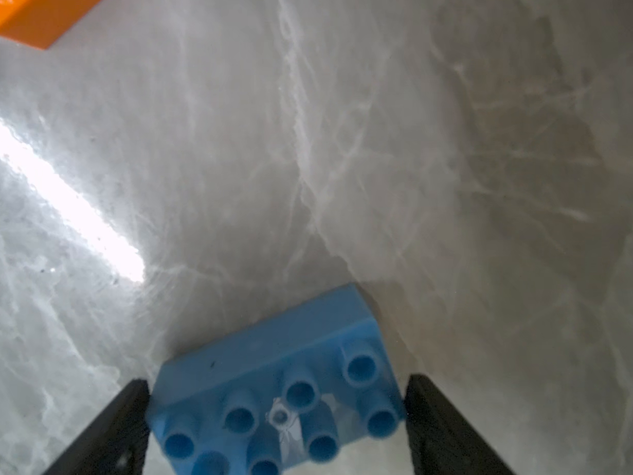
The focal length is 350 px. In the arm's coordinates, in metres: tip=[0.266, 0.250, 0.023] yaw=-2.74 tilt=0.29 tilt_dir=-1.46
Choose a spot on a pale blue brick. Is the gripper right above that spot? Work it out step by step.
Pale blue brick: pixel (276, 407)
Going straight down, the gripper lands at: (272, 399)
Error right in the picture ≈ 0.000 m
Error up in the picture ≈ 0.003 m
Picture right, in the arm's axes = (cos(yaw), sin(yaw)) = (cos(-2.74), sin(-2.74)) = (-0.920, -0.391)
Picture up, in the arm's axes = (-sin(yaw), cos(yaw)) = (0.391, -0.920)
Move = error right × picture right + error up × picture up = 0.000 × (-0.920, -0.391) + 0.003 × (0.391, -0.920) = (0.001, -0.003) m
Goal = tip + move = (0.266, 0.250) + (0.001, -0.003) = (0.267, 0.247) m
Distance to move = √(0.001² + (-0.003)²) = 0.003 m
Lined up (within 0.02 m)? 0.003 < 0.02, so yes
